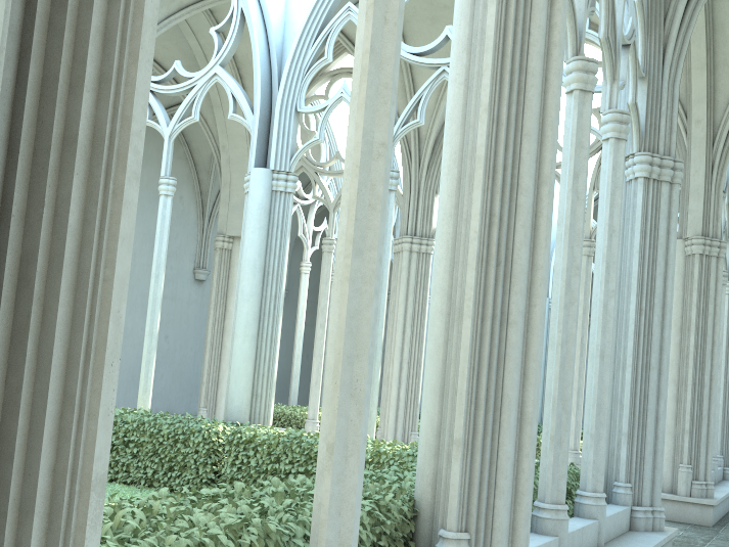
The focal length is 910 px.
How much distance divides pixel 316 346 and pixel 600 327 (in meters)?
8.89

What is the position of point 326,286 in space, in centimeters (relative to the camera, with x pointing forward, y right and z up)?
(1625, -68, -24)

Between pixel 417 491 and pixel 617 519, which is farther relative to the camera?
pixel 617 519

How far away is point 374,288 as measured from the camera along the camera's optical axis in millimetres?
3638

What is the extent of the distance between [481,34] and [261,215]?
6.36 meters

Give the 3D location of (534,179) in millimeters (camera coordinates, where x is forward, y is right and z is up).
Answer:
(5083, 939, 519)

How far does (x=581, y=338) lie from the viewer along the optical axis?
46.2 ft

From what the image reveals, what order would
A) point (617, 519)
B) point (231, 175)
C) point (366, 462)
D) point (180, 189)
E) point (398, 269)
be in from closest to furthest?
point (617, 519) → point (366, 462) → point (398, 269) → point (231, 175) → point (180, 189)

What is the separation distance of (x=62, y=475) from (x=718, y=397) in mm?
15641

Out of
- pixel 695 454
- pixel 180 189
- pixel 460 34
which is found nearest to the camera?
pixel 460 34

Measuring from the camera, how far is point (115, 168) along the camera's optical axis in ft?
6.39

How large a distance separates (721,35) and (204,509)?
1129 centimetres

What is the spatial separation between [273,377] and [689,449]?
613cm

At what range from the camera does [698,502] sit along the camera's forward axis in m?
12.7

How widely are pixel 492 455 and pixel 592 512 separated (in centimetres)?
306

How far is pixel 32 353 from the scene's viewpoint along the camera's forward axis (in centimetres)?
187

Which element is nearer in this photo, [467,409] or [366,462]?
[467,409]

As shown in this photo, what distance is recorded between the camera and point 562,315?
6578mm

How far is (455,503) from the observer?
15.5ft

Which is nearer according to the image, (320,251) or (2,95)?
(2,95)

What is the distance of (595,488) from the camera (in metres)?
7.58

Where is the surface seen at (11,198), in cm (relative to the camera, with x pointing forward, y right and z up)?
(189, -74, 16)

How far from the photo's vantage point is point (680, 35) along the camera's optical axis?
9495 mm
